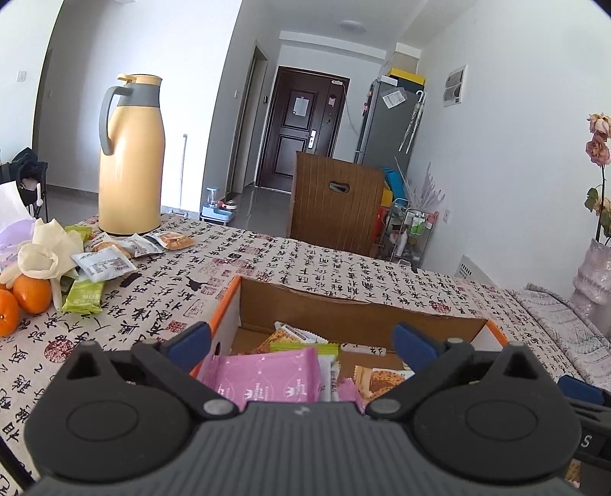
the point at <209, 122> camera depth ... 91 inches
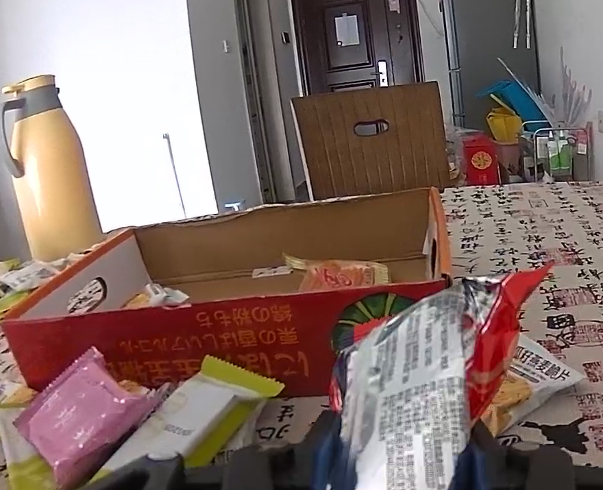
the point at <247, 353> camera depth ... 11 inches
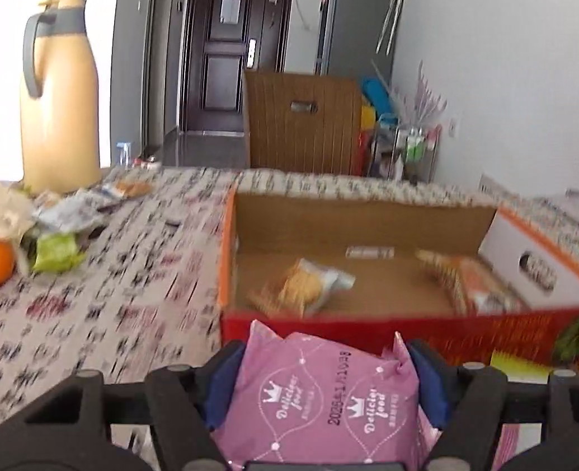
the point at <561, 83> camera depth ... 43 inches
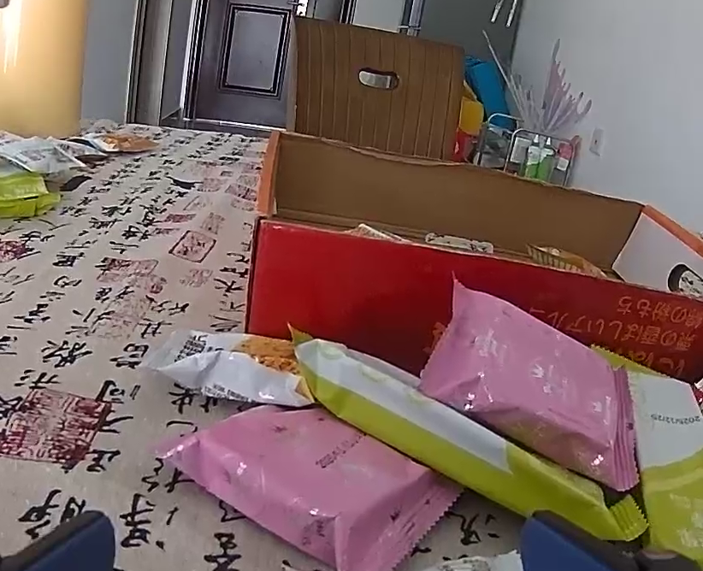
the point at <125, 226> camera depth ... 17 inches
